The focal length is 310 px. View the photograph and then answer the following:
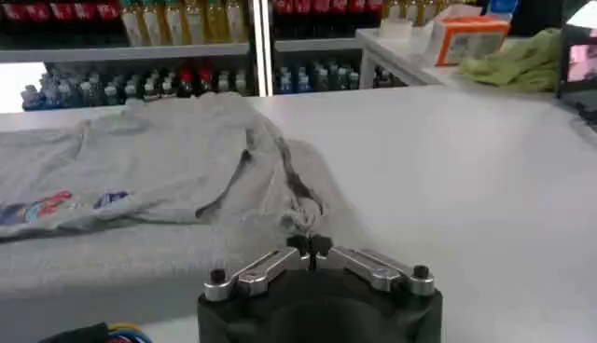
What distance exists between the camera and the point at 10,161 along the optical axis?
1.147 ft

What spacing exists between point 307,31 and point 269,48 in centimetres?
21.0

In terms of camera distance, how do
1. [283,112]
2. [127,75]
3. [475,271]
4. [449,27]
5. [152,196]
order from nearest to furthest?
[475,271] < [152,196] < [283,112] < [449,27] < [127,75]

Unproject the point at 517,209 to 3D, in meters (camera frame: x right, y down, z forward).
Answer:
(0.213, 0.032, 0.303)

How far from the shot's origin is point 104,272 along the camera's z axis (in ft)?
0.71

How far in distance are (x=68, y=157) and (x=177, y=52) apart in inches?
35.67

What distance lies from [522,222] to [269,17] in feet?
3.32

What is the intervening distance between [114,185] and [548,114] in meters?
0.62

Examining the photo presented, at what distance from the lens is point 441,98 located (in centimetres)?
54.0

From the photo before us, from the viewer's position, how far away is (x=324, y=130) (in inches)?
17.04

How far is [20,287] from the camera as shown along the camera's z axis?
0.21m

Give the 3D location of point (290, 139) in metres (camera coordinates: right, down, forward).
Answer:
(-0.015, -0.050, 0.408)

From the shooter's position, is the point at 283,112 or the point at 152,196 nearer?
the point at 152,196

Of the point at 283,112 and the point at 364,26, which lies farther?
the point at 364,26

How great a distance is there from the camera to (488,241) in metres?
0.27

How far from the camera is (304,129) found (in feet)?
1.44

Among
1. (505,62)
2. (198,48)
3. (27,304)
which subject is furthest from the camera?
(198,48)

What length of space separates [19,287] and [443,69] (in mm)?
769

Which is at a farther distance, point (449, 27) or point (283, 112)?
point (449, 27)

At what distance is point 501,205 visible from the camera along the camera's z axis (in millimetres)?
307

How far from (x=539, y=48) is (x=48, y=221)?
774 mm

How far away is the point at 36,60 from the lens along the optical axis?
1.07 metres

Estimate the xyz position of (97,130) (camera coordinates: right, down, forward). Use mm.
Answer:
(-273, -61, 407)
